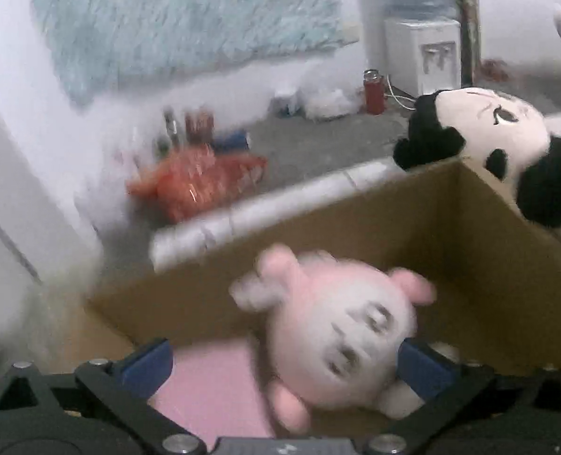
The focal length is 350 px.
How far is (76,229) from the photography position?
1175 mm

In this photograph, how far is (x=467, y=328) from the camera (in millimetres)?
212

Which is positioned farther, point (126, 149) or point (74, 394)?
point (126, 149)

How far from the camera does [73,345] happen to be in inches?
7.38

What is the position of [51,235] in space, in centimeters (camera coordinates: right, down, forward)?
(-87.2, 1.2, 113.9)

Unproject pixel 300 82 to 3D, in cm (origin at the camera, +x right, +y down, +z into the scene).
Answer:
(9.8, -71.2, 162.3)

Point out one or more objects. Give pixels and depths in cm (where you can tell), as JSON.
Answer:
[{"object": "water dispenser", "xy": [421, 47]}, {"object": "pink round plush", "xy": [339, 339]}, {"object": "cardboard box", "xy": [494, 240], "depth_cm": 18.7}]

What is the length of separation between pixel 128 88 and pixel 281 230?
60.52 inches

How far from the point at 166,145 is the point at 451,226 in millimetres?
1449

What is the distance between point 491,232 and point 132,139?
1542 millimetres

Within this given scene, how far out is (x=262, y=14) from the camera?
136.6 cm

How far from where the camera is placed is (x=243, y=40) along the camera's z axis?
142.0 cm

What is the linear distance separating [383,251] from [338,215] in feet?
0.15

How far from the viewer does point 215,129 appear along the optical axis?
5.475ft

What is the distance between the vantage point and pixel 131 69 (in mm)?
1350

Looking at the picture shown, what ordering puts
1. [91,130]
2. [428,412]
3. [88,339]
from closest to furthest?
1. [428,412]
2. [88,339]
3. [91,130]

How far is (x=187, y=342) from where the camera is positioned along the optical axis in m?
0.25

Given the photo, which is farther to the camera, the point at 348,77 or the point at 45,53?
the point at 348,77
